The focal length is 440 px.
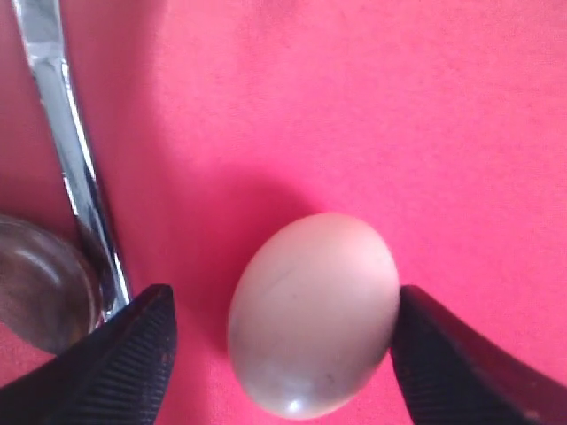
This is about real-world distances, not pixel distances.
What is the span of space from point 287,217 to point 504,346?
0.079 m

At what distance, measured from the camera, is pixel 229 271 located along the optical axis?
13.6 cm

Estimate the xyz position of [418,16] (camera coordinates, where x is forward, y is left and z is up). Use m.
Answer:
(0.106, -0.033, 0.043)

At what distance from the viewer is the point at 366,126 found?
0.116 metres

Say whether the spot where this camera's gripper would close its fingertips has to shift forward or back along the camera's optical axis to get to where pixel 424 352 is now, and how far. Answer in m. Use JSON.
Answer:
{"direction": "back", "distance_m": 0.025}

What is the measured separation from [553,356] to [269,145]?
4.28 inches

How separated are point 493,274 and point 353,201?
0.047m

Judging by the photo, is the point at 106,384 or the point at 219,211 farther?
the point at 219,211

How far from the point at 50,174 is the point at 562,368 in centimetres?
16.8

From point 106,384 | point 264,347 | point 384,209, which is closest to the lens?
point 106,384

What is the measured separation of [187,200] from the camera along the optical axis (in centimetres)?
12.8

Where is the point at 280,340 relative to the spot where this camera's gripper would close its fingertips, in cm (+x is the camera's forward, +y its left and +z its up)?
(-1.9, 0.2, 0.0)

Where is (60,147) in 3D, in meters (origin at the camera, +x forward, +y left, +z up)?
(0.128, 0.064, 0.014)

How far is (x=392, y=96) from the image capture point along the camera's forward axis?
113mm

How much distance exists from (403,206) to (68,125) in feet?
0.321

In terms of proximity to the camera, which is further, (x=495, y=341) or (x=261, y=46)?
(x=495, y=341)

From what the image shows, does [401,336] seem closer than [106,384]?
No

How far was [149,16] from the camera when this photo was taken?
0.111 m

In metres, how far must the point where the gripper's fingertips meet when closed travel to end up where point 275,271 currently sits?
0.021

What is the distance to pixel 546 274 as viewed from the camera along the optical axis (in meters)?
0.126

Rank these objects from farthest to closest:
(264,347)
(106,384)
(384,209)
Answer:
(384,209) → (264,347) → (106,384)

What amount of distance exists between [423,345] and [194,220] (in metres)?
0.071

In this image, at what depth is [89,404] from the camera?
6.9cm

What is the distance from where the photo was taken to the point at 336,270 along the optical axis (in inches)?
4.01

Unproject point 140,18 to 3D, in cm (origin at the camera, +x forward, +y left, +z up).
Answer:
(11.2, 3.6, 4.5)

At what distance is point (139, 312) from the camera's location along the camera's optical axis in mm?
97

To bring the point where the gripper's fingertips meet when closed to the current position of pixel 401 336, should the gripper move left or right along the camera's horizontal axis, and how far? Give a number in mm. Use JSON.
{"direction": "right", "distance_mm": 28}
